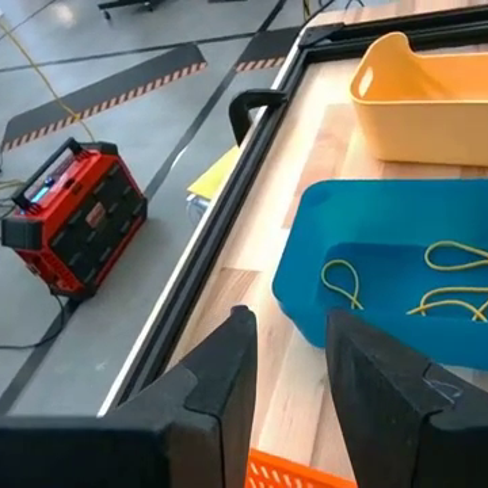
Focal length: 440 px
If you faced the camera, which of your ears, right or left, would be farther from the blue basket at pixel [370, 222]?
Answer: Right.
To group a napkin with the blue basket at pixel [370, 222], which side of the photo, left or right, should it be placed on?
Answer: Right.
